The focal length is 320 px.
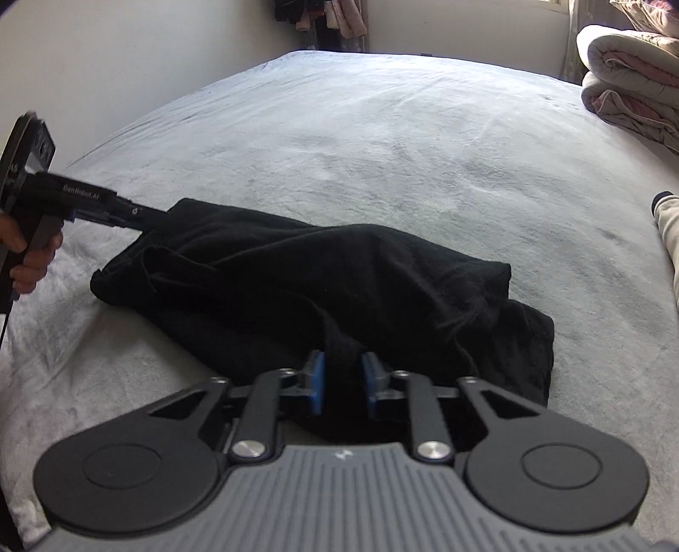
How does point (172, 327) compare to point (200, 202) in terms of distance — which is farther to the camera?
point (200, 202)

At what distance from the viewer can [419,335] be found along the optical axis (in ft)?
0.465

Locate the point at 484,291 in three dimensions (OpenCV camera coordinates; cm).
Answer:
(8.1, 0.5, 16.5)

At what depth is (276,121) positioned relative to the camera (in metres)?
0.535

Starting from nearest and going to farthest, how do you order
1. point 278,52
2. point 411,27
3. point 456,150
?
point 456,150 → point 411,27 → point 278,52

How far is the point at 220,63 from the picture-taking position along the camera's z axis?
1.615 metres

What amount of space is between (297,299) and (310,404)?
0.087m

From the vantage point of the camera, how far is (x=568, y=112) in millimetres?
517

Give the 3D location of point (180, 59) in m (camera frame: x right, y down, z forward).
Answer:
(-0.966, -1.344, 1.364)

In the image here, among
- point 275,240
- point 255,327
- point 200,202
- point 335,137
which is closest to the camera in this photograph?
point 255,327

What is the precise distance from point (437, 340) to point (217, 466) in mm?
110

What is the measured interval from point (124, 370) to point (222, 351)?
0.338 feet

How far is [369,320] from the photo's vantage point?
0.154 meters

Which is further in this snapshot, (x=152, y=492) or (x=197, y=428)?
(x=197, y=428)

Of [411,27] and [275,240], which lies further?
[411,27]

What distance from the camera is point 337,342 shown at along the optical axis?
0.150 meters

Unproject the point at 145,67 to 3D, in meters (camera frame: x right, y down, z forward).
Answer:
(-1.102, -1.209, 1.204)

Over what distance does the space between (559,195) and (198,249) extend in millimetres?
363

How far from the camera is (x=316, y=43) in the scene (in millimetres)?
1998

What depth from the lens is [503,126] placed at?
43.4 centimetres

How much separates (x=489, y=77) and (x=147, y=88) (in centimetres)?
171.7

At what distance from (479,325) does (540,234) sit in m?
0.170

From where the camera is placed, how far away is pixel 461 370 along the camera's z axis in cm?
13.0
